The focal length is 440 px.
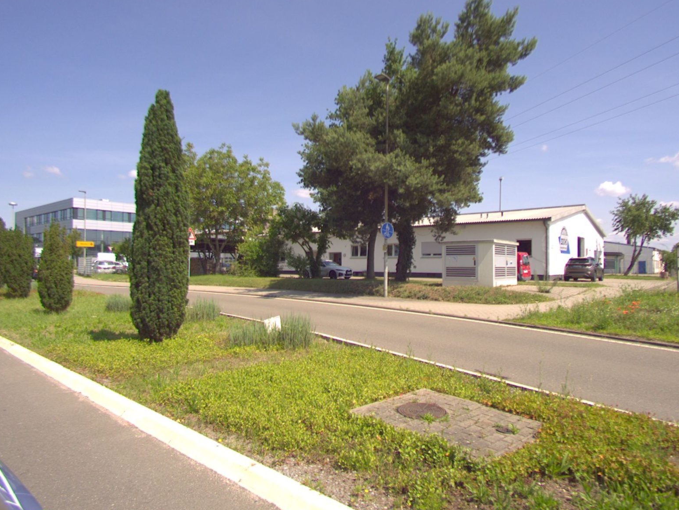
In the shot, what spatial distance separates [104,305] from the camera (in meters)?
14.9

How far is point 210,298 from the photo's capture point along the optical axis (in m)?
11.1

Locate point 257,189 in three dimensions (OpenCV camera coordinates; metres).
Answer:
(-6.50, -5.03, 34.86)

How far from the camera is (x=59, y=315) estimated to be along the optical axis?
39.3ft

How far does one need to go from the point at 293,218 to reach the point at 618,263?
67.4 m

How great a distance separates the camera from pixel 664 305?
9.62m

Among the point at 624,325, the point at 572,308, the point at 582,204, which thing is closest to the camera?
the point at 624,325

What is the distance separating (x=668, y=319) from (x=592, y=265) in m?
22.7

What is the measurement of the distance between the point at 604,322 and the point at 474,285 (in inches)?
295

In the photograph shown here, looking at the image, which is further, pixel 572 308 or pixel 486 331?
pixel 572 308

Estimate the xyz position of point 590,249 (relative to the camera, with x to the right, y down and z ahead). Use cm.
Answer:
(2304, -47, 3964)

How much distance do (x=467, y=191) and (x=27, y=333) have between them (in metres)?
13.6

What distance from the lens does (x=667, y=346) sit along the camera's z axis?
7.18 meters

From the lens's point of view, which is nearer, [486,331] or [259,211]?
[486,331]

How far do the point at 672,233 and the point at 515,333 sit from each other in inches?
1560

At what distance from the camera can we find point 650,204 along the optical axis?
1517 inches

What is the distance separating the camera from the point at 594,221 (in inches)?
1582

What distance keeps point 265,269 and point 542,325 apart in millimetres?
22342

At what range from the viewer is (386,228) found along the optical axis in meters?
16.5

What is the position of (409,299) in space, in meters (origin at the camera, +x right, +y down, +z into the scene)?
(2.53, 1.56, 15.83)

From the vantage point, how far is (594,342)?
304 inches

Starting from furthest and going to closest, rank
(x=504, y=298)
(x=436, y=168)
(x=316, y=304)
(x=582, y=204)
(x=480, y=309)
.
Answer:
(x=582, y=204) > (x=436, y=168) > (x=316, y=304) > (x=504, y=298) > (x=480, y=309)

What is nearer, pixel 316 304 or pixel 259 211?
pixel 316 304
